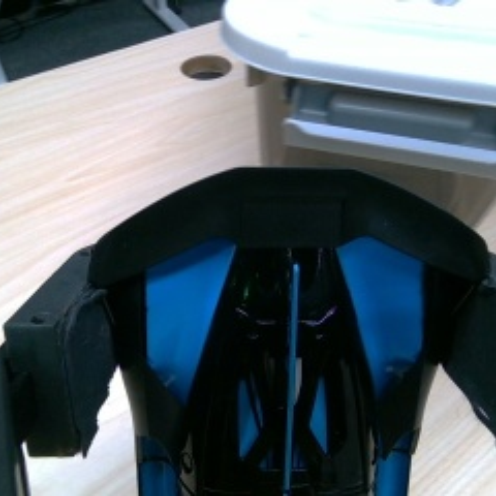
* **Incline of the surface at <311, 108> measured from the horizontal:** 56°
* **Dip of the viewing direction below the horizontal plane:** 49°
